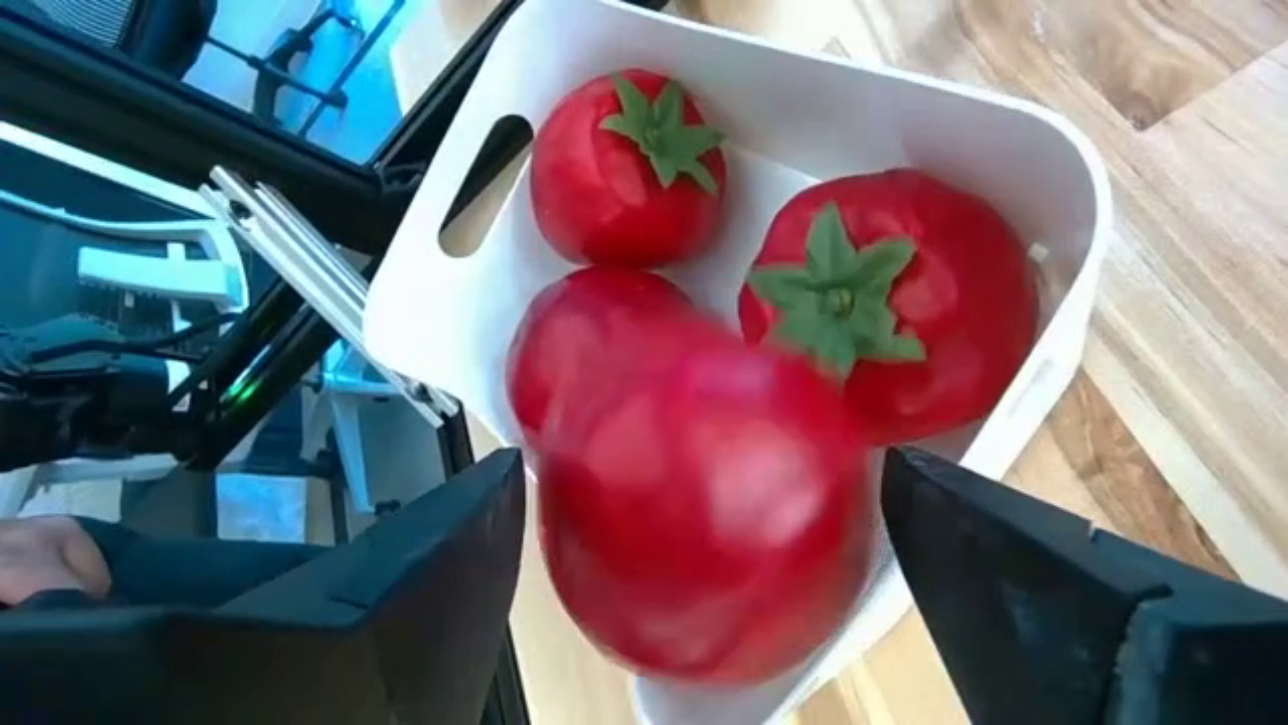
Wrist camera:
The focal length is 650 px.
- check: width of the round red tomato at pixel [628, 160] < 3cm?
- no
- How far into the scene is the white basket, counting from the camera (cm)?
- Seen from the camera, the white basket lies at a depth of 11.8cm.
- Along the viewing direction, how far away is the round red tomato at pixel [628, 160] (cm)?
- The round red tomato at pixel [628, 160] lies at roughly 19.5cm from the camera.
